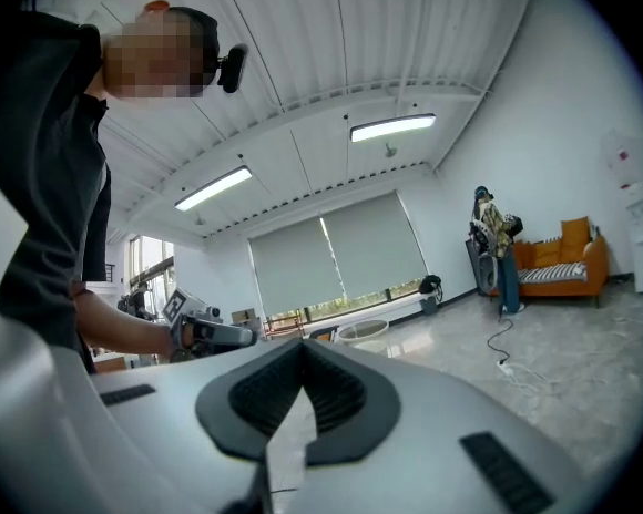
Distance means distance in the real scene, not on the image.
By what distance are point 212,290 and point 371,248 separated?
3697mm

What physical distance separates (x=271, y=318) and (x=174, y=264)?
3167 mm

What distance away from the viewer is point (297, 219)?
3529 millimetres

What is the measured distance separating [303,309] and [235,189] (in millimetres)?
2581

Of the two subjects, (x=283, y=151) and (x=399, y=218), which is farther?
(x=399, y=218)

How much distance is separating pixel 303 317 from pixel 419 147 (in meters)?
4.00

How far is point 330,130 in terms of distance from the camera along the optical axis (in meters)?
1.87

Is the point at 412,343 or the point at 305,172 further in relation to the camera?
the point at 305,172

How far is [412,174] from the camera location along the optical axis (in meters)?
3.16

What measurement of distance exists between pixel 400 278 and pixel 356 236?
122.6cm

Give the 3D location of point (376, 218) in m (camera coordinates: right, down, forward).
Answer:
(1.144, -0.793, 3.380)

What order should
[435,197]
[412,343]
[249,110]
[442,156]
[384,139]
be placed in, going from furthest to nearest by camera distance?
[435,197], [442,156], [384,139], [412,343], [249,110]

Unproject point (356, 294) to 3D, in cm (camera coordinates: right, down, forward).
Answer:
(69.3, 73.2, 324.8)

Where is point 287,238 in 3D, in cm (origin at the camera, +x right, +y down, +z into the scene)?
(-72.9, -39.7, 355.0)

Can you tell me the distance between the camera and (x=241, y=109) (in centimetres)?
122.9

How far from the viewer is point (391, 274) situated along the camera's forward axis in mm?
3210

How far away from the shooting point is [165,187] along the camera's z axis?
1565 millimetres

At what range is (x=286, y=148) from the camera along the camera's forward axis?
77.87 inches

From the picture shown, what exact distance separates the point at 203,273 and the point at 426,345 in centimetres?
456.6

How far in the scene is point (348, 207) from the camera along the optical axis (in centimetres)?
348.3

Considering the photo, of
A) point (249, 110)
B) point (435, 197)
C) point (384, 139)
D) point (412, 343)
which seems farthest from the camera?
point (435, 197)

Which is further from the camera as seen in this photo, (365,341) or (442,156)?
(442,156)

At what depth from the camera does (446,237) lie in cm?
302.7
